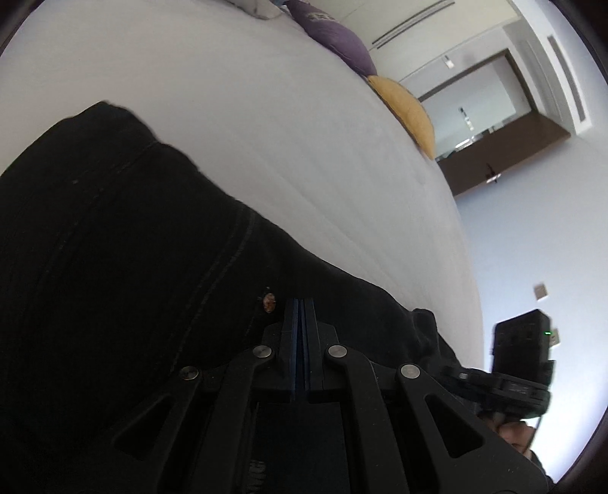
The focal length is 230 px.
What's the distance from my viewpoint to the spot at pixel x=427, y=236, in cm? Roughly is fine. That's 40 cm.
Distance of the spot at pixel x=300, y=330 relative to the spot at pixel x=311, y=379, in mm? I get 33 mm.
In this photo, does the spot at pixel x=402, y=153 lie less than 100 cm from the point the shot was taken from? yes
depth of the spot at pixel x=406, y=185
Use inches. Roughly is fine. 17 in.
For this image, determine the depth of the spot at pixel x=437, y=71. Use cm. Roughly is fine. 166 cm or so.
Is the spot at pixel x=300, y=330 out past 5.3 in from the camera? no
